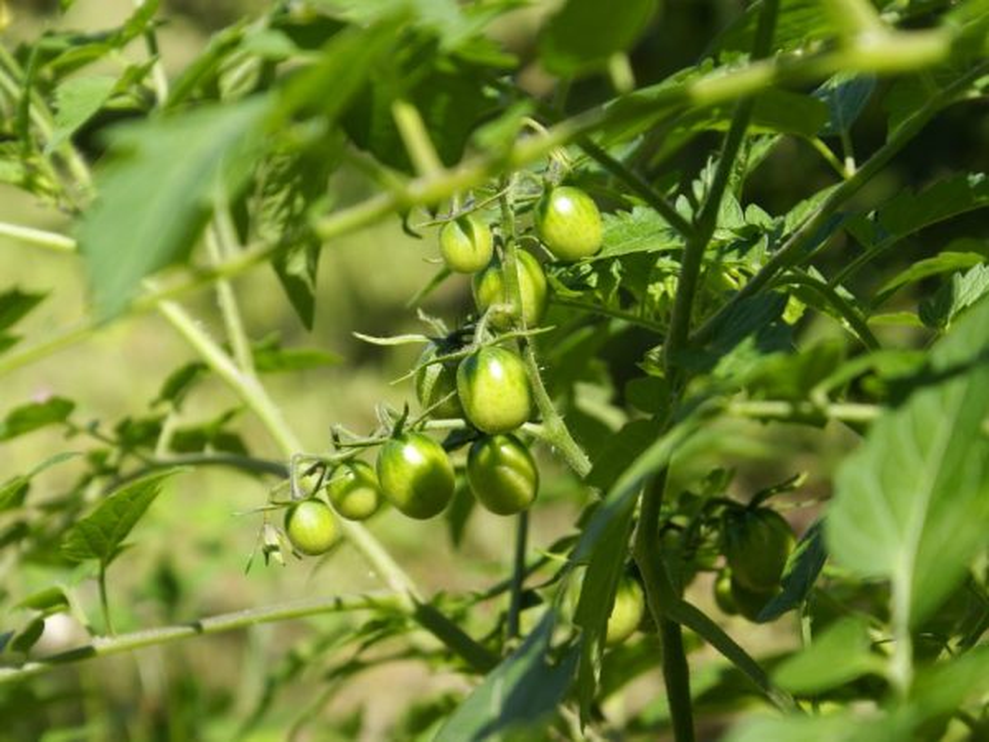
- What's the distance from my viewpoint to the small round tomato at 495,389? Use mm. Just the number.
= 610
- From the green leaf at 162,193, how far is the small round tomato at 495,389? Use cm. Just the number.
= 18.8
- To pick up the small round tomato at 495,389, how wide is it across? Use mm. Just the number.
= 20
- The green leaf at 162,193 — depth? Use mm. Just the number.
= 440
